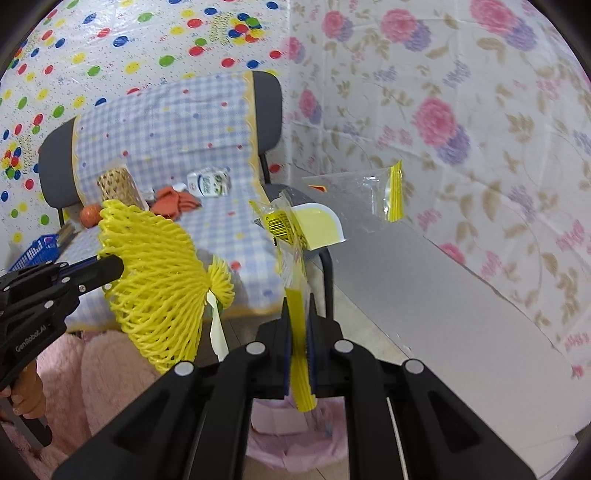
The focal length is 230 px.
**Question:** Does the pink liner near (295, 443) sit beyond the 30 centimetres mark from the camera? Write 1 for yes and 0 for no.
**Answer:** 1

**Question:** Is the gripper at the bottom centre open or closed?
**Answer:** It is nearly closed, with its jaws around a strip of yellow and clear packaging.

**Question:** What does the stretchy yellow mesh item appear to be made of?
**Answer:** Plastic or foam netting

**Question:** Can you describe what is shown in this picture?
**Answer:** A black gripper holds yellow and clear plastic packaging in front of a chair draped with a blue checked cloth with small items on it, against walls covered in polka-dot and floral sheets.

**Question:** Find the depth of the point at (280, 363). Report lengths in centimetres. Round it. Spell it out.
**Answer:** Seven centimetres.

